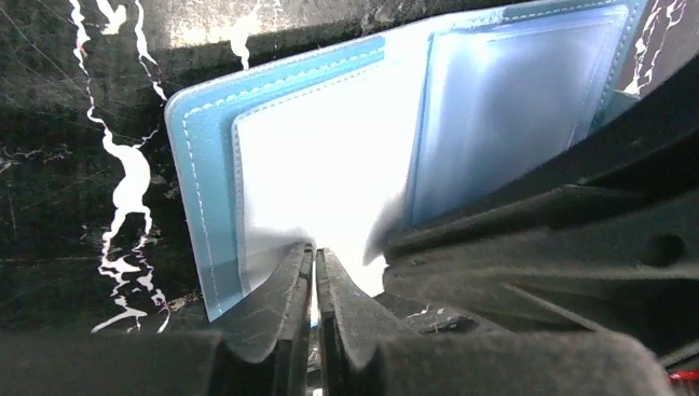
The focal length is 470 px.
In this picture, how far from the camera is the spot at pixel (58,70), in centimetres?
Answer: 9.0 cm
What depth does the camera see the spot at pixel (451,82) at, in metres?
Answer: 0.144 m
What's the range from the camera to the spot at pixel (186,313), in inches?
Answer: 5.5 in
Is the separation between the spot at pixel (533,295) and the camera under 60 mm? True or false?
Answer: False
